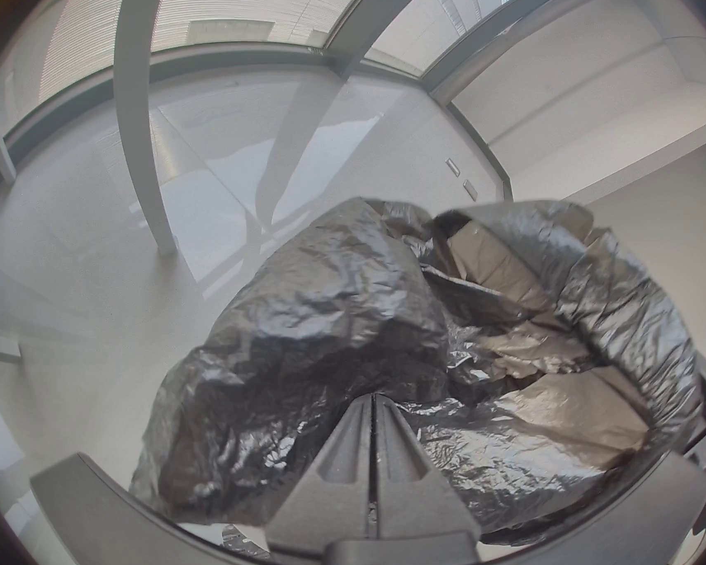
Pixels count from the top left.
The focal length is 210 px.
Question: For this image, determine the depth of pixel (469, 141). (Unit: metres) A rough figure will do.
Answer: Its depth is about 1.62 m.

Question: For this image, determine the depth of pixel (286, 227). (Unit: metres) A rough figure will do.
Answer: 0.39 m.

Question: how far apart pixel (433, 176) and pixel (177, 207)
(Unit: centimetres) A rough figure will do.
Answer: Somewhere around 89 cm.

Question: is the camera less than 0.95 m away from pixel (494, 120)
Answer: Nope

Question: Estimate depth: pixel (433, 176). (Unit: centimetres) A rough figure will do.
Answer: Looks like 82 cm.

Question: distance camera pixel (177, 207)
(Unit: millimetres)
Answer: 287 mm, roughly.

